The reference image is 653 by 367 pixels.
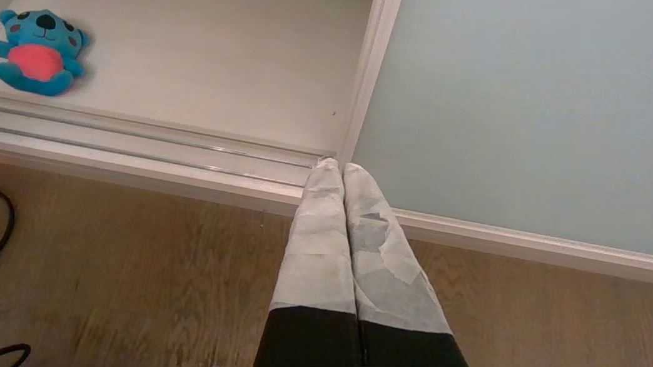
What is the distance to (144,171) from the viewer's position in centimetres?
70.8

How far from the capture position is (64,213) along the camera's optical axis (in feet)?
2.349

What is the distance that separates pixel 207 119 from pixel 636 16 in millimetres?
620

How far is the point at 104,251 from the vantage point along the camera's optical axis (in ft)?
2.278

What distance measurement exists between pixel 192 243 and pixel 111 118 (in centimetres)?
28.0

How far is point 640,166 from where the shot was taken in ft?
1.700

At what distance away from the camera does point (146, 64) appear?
0.782 metres

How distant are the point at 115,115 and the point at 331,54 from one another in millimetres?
443

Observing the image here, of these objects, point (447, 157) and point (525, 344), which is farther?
point (525, 344)

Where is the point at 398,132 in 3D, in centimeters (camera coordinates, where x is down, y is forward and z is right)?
(-6.4, 51.4, 9.1)

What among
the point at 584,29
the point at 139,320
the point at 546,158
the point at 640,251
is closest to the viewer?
the point at 584,29

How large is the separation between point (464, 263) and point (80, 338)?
68.4 cm

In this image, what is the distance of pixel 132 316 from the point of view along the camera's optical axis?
65.2cm

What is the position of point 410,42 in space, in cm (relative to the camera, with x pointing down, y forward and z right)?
(-13.4, 39.0, 8.0)

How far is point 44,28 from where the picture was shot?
70.3 centimetres

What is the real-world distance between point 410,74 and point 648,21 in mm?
195

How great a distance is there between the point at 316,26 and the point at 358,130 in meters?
0.454

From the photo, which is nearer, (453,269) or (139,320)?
(139,320)

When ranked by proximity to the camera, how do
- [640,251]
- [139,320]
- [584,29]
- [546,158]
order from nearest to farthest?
1. [584,29]
2. [546,158]
3. [139,320]
4. [640,251]

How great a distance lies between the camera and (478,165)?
0.555 meters

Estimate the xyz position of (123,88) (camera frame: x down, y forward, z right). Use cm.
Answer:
(-18.2, 75.3, -38.8)

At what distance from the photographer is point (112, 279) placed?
2.210 feet

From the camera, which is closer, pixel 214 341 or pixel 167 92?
pixel 214 341
